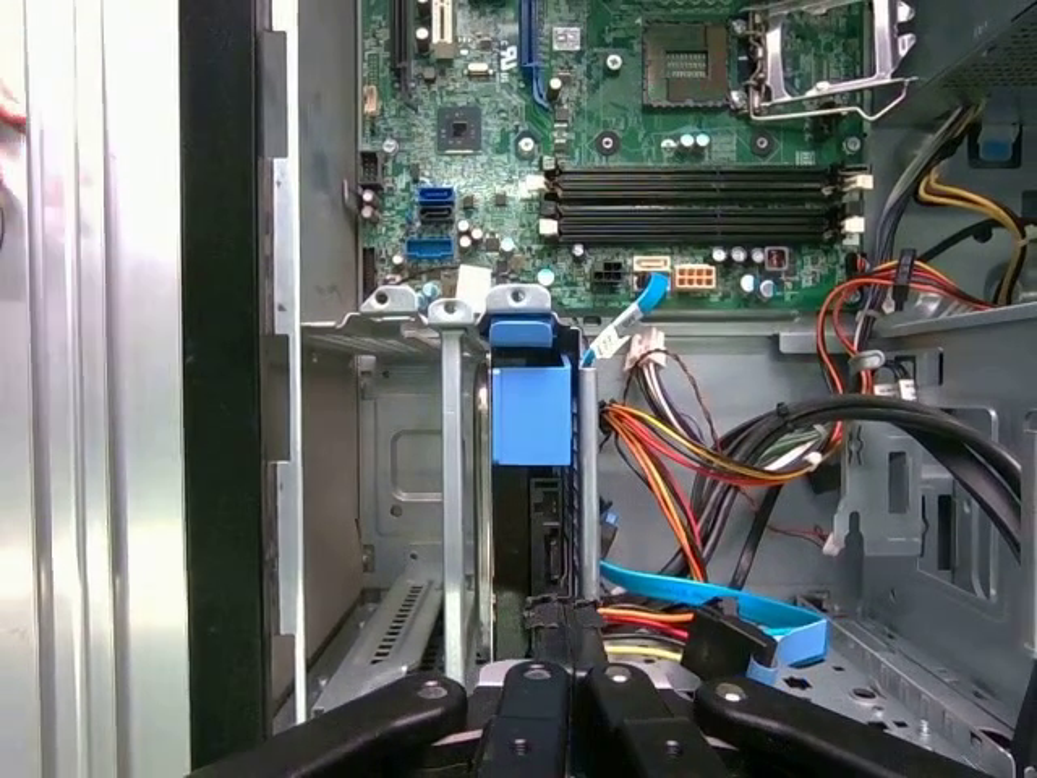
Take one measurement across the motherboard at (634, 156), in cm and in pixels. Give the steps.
Physical size ≈ 24.3 cm
Edges: (362, 156), (861, 156)
Apparent size = 861 − 362 = 499 px
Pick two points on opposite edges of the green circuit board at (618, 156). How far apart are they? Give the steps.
Physical size ≈ 24.0 cm
Edges: (367, 156), (861, 156)
Apparent size = 861 − 367 = 494 px
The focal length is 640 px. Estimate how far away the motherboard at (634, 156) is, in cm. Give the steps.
Distance from the camera = focal length × physical size / apparent size = 640 × 24.3 / 499 = 31.2 cm
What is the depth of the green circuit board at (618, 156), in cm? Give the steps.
Distance from the camera = focal length × physical size / apparent size = 640 × 24.0 / 494 = 31.1 cm
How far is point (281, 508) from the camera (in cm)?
16.3
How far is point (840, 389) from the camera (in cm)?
29.5
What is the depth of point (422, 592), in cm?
29.8
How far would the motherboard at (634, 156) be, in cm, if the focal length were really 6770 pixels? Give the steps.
Distance from the camera = focal length × physical size / apparent size = 6770 × 24.3 / 499 = 329.7 cm
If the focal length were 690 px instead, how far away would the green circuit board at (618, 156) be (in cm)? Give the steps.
Distance from the camera = focal length × physical size / apparent size = 690 × 24.0 / 494 = 33.5 cm
